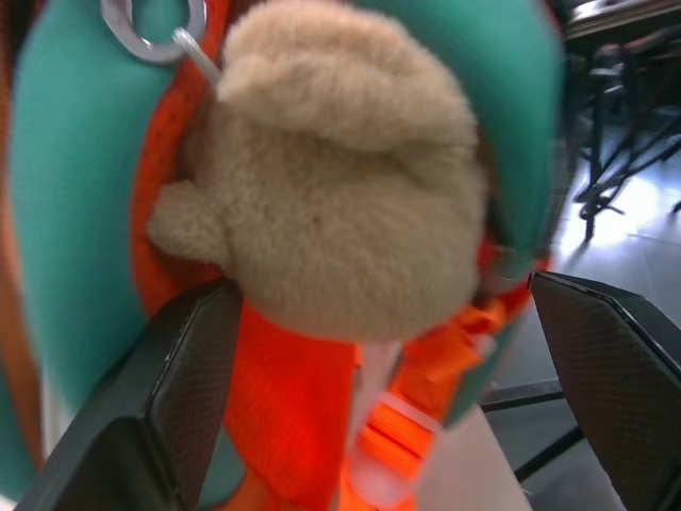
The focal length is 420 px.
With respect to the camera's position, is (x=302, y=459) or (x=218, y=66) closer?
(x=218, y=66)

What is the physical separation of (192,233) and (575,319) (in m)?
0.077

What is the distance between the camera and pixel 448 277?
3.53 inches

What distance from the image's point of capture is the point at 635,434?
0.218ft

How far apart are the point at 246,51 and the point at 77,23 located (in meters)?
0.026

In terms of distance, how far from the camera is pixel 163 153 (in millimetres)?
75

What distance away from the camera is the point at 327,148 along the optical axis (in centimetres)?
7.7

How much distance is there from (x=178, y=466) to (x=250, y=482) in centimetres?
6.3

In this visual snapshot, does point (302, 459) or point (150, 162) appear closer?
point (150, 162)

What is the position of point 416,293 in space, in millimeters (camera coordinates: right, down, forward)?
(16, 7, 86)

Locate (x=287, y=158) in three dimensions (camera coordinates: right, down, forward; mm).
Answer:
(-10, -18, 77)

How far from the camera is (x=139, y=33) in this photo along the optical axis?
0.068m

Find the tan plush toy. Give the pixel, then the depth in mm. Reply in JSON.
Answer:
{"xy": [351, 181], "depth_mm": 79}

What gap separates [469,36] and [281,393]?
98 millimetres

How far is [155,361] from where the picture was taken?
0.205 ft

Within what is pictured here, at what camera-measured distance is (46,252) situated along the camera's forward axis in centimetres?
6.6

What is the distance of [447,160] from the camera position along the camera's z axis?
7.9 cm
